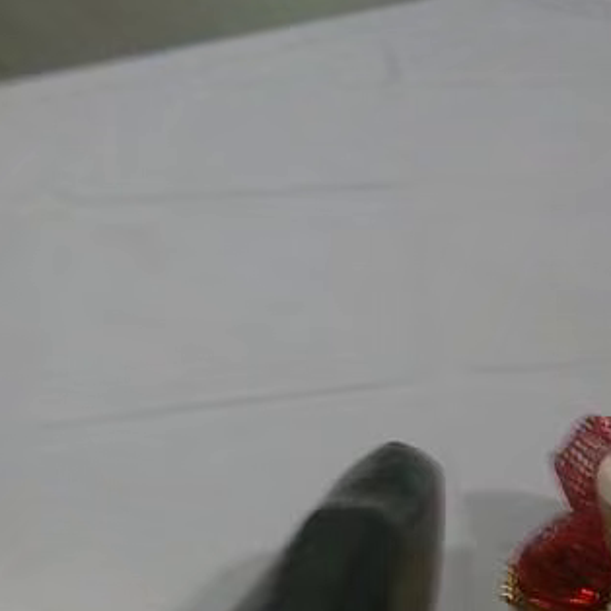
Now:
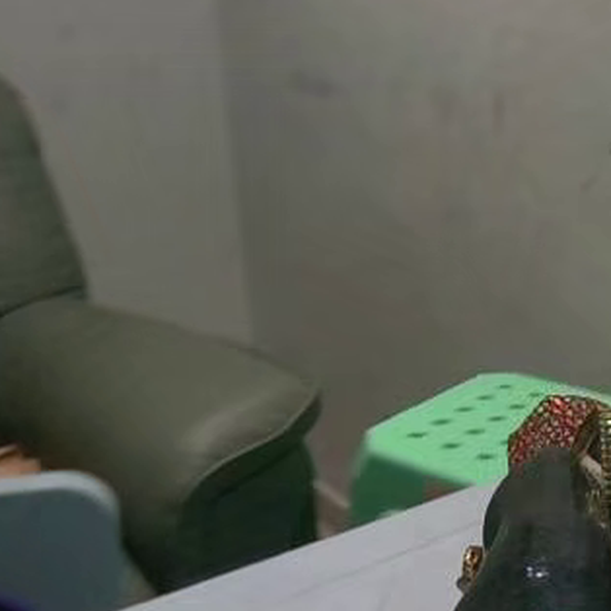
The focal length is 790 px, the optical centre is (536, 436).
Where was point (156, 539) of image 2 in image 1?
out of view
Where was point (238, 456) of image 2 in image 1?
out of view
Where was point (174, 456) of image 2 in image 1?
out of view
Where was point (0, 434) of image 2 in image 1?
out of view
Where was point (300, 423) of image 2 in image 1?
out of view
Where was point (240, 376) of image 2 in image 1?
out of view
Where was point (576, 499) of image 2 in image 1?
on the gripper
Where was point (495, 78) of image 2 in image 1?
out of view
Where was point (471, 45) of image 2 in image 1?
out of view
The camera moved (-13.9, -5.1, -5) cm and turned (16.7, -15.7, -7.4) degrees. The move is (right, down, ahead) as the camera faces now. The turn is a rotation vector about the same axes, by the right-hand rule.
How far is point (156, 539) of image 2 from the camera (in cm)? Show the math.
In image 1: out of view, so can't triangulate
Estimated depth ~ 81.4 cm
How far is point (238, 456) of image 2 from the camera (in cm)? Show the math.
In image 1: out of view, so can't triangulate
Estimated depth ~ 83.0 cm
